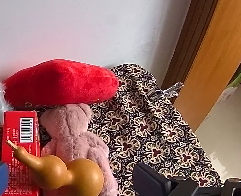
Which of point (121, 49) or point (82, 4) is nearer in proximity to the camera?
point (82, 4)

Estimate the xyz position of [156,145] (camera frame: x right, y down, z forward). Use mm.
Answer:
(64, 80, 424)

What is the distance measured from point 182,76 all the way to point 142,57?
0.132 m

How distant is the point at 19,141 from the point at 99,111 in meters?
0.181

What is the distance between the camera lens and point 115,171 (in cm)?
38.2

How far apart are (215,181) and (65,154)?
26.1cm

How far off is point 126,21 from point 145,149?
237 mm

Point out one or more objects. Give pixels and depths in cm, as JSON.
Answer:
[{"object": "pink teddy bear", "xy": [76, 141], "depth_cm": 35.4}, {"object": "patterned cloth", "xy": [150, 141], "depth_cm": 42.6}, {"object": "brown gourd", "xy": [66, 171], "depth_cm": 27.1}, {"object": "red plush cushion", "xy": [63, 85], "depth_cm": 33.8}, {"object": "small red carton", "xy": [21, 185], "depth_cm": 26.2}]

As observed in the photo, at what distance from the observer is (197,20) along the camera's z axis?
0.517m

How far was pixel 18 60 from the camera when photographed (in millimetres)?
389

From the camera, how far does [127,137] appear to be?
1.377ft

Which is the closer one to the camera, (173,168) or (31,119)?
(31,119)

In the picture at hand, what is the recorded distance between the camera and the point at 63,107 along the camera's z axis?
0.367 metres

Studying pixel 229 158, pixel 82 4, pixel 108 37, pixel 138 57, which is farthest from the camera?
pixel 229 158

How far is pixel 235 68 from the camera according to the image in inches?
30.65

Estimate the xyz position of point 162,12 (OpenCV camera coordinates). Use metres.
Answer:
(0.092, -0.176, 0.494)

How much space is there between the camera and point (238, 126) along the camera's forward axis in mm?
1327

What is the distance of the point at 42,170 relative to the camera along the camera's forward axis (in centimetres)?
24.9
